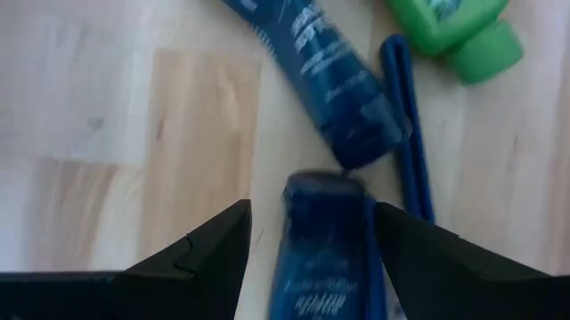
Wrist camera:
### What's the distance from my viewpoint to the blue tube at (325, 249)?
About 10.1 centimetres

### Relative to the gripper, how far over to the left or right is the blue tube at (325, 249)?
Right 0.3 centimetres

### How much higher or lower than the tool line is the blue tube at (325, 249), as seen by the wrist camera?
Down 0.8 centimetres

